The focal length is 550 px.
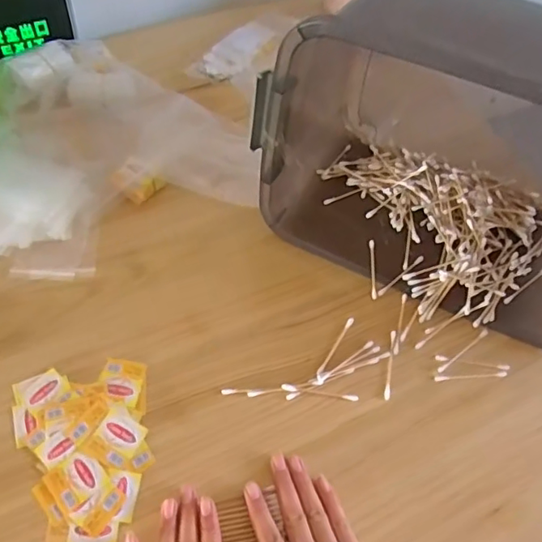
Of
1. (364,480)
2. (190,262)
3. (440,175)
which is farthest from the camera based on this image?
(440,175)

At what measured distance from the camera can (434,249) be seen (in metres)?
0.593

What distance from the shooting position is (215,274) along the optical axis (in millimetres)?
558

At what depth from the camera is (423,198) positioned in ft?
2.034

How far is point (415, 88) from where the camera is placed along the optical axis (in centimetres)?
68.9

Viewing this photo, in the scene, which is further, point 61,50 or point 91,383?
point 61,50

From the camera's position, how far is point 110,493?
0.454m

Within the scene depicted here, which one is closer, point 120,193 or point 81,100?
point 120,193

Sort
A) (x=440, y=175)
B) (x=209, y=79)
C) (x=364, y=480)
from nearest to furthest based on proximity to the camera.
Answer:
(x=364, y=480)
(x=440, y=175)
(x=209, y=79)

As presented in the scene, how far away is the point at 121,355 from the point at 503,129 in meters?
0.526

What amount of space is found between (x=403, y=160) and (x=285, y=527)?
40.9 cm

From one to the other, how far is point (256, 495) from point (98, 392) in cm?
17.0

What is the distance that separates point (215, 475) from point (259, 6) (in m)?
0.649

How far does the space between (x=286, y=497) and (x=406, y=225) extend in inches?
12.54

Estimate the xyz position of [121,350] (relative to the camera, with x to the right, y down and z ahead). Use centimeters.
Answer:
(-14.2, 7.5, 51.8)

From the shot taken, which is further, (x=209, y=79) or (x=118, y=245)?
(x=209, y=79)

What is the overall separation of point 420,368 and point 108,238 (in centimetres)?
34.4

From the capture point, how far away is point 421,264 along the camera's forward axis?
582mm

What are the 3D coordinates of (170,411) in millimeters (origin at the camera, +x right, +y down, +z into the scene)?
(-91, 127, 496)

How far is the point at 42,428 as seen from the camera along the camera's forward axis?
47.8cm

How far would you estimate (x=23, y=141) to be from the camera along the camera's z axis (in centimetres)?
62.0

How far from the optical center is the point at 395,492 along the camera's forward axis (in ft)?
1.536

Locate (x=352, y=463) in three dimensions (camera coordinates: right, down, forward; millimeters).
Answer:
(72, 169, 477)
